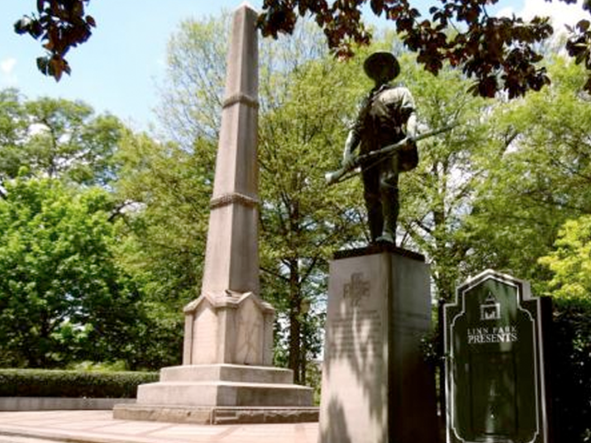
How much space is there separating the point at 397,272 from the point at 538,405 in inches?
86.9

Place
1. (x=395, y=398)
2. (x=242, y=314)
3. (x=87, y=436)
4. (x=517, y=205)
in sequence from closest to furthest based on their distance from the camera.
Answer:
(x=395, y=398) < (x=87, y=436) < (x=242, y=314) < (x=517, y=205)

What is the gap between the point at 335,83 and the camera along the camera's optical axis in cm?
2410

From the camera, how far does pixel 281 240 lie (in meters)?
22.8

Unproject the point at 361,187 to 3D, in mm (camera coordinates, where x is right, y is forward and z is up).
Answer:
(2208, 22127, 1144)

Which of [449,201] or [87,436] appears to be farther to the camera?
[449,201]

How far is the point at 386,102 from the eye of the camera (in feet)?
27.3

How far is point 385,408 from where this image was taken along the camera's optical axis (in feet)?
23.0

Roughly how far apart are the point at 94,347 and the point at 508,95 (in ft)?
74.4

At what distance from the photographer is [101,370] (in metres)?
25.3

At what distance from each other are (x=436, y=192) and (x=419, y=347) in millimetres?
16504

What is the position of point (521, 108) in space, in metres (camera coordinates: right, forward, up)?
(7.87, 22.84, 3.94)

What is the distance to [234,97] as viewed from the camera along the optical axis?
50.2 ft

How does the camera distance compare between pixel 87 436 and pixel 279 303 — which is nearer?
pixel 87 436

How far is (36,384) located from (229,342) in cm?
1020

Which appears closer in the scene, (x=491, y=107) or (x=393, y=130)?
(x=393, y=130)

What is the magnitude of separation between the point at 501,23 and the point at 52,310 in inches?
875

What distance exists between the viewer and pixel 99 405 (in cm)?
2185

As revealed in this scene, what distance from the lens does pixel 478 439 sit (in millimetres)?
6444

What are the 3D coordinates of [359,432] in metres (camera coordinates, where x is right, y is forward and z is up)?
(0.69, 7.23, -2.30)

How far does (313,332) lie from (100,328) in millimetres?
8738

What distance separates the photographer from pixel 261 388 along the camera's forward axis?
13.1 meters

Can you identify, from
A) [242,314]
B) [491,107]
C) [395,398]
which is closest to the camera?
[395,398]
